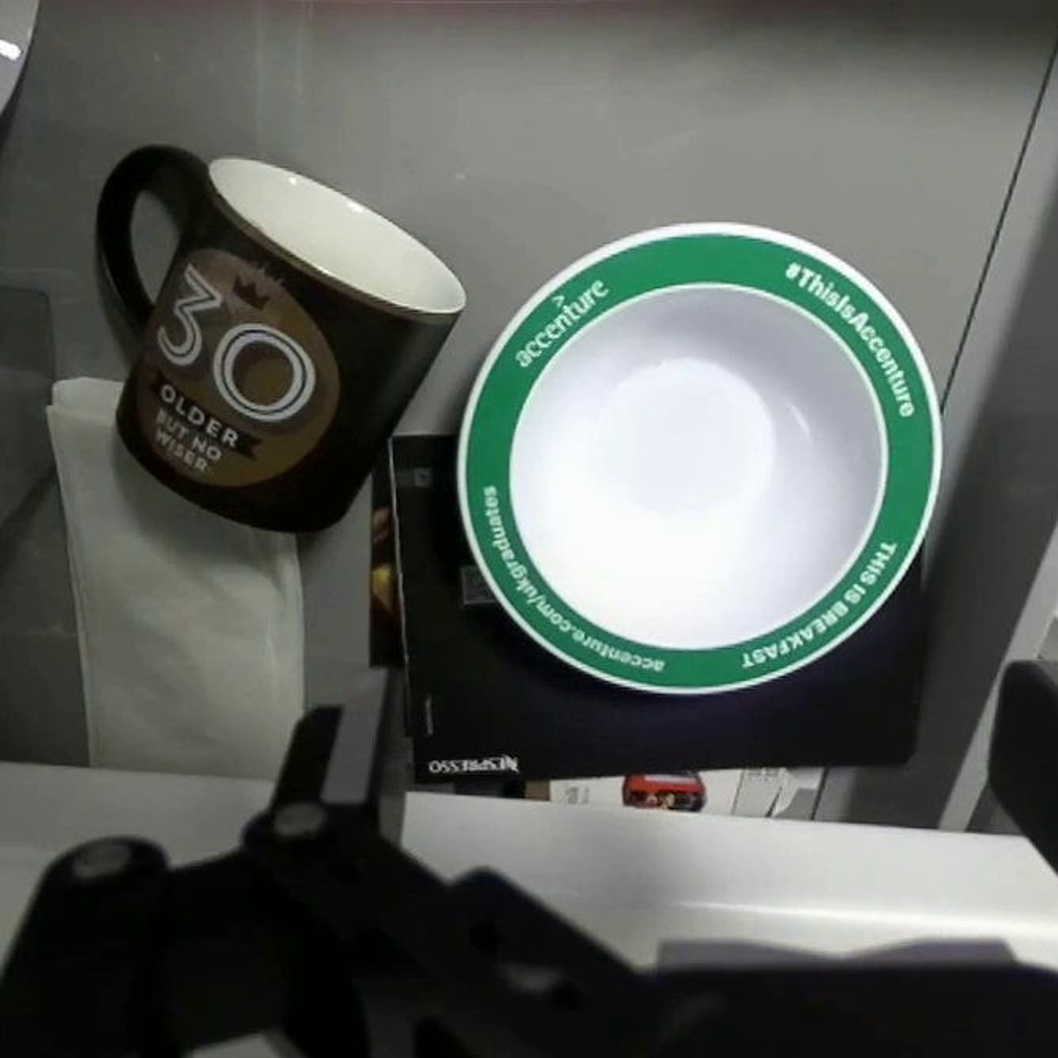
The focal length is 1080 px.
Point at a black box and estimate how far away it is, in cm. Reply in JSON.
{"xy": [518, 718], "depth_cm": 45.4}
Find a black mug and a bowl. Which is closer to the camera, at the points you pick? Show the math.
Black mug: pixel (300, 319), depth ~ 31.6 cm
Bowl: pixel (702, 409), depth ~ 40.4 cm
Compare the depths: 31.6 < 40.4
Closer to the camera: black mug
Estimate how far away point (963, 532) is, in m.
0.421
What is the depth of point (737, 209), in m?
0.387
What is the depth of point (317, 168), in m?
0.380
